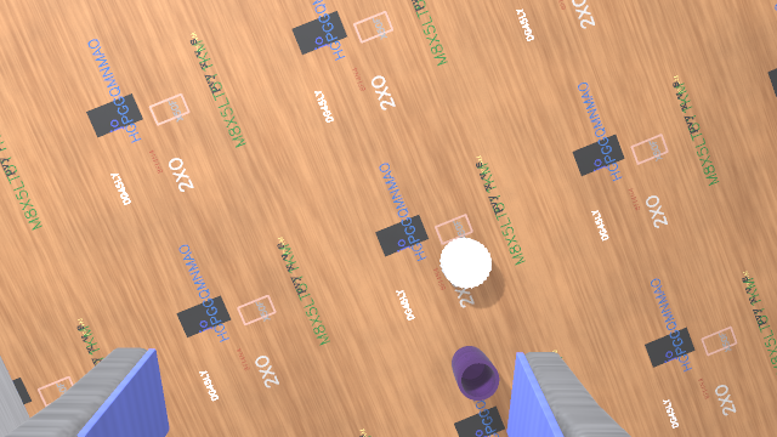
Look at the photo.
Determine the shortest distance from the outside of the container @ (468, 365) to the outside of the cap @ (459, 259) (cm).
5.3
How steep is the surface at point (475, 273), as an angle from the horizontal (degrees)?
0
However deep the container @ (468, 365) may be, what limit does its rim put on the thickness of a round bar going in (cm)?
2.7
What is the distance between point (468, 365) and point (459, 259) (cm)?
8.5
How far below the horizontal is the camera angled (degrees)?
86
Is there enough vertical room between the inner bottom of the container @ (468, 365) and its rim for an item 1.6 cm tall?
Yes.
